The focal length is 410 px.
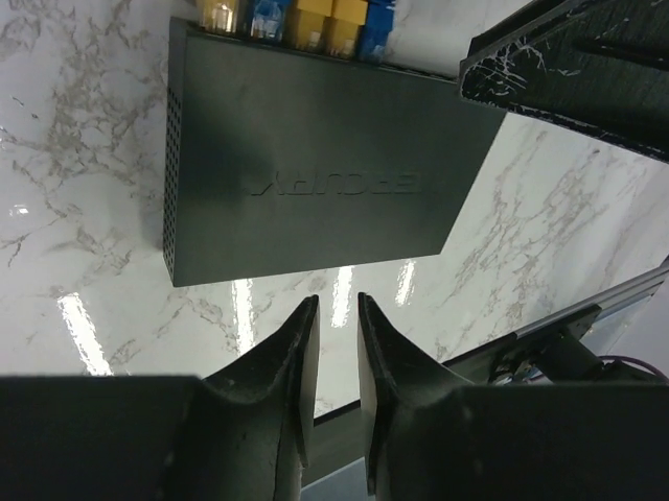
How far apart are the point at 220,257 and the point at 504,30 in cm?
13.7

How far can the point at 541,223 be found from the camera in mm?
351

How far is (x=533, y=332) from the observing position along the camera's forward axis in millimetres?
495

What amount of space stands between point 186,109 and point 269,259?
0.077 m

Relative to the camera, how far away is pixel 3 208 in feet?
0.482

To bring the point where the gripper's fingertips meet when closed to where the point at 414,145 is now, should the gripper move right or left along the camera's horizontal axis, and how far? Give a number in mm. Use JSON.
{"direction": "right", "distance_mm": 36}

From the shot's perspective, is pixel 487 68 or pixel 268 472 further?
pixel 487 68

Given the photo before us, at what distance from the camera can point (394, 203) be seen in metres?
0.207

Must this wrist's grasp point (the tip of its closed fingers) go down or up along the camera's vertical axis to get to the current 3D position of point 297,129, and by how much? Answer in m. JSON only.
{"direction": "up", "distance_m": 0.066}

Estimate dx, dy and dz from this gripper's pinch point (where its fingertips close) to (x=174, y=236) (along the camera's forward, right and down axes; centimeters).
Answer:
(1.1, -6.4, -2.5)

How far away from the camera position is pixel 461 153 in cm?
21.0

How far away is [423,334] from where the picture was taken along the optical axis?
0.370m

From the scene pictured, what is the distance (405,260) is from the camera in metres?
0.286

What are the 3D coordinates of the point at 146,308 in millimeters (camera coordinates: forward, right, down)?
(205, -97, 28)

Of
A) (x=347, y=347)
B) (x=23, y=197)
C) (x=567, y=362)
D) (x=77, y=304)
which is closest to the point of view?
(x=23, y=197)

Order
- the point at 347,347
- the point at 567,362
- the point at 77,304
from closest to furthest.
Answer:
the point at 77,304
the point at 347,347
the point at 567,362

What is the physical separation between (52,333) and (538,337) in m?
0.500

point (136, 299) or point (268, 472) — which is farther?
point (136, 299)

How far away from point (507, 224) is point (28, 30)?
30.7 cm

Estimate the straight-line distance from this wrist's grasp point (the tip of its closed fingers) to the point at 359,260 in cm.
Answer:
7.3

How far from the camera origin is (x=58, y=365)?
19.9cm

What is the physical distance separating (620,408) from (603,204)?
0.429 meters

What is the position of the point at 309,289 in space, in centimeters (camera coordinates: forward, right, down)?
(25.6, -1.9, 2.3)

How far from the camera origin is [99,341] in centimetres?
20.2

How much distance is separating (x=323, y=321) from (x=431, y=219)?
0.106m

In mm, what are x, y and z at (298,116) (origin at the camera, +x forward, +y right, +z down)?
(153, -16, -51)

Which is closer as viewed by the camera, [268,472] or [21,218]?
[268,472]
